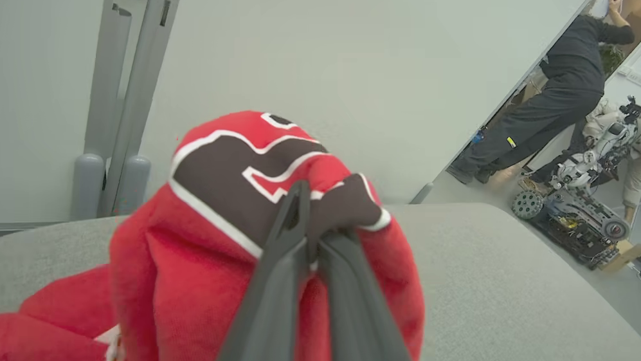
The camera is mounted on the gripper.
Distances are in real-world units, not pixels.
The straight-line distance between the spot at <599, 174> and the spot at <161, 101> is 2507 mm.
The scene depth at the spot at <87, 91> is 410 mm.
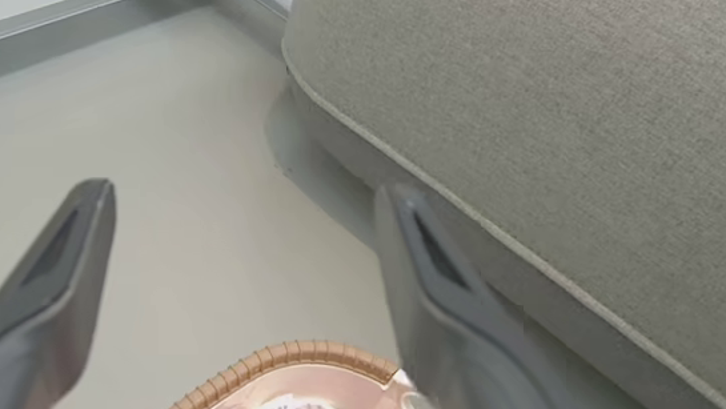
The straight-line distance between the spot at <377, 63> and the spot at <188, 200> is 212 mm.
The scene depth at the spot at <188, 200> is 563 mm.
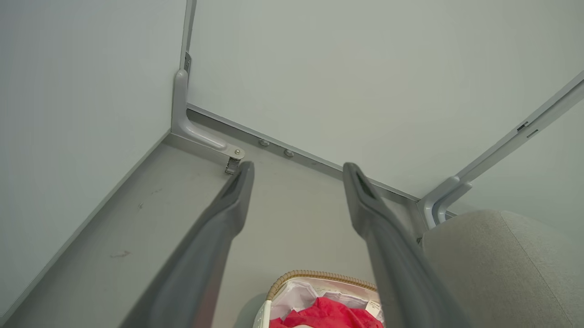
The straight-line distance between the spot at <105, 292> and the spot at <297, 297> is 347 mm.
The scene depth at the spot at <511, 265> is 435 mm.
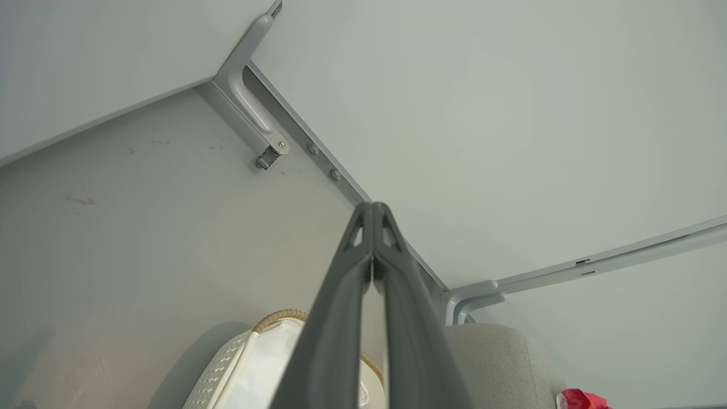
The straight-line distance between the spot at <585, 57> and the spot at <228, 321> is 777 mm.
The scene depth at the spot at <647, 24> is 424 mm.
